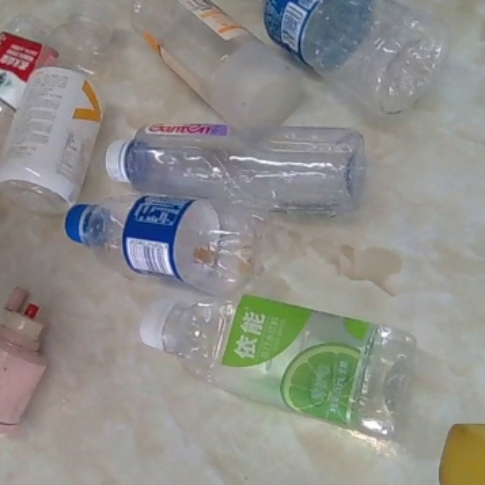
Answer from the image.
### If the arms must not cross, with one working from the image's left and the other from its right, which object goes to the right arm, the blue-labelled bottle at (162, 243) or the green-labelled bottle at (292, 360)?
The green-labelled bottle

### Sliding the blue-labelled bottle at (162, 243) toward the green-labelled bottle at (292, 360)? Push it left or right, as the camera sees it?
Right

